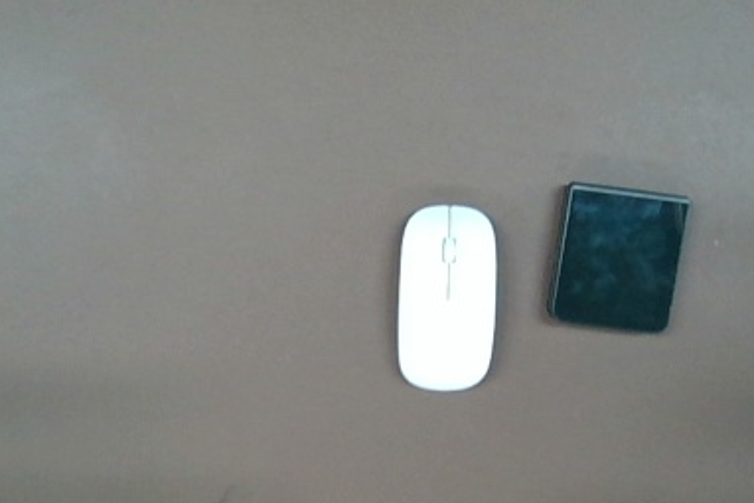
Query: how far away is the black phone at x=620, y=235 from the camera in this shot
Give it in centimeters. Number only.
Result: 45.6
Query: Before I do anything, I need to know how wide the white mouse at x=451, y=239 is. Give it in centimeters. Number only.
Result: 5.6
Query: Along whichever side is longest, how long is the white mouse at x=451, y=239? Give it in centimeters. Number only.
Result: 11.0
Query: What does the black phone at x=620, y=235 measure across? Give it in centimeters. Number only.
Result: 7.1
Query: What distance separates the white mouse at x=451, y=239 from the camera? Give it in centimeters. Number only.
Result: 45.1
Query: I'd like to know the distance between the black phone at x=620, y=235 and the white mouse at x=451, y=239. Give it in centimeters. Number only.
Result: 10.2
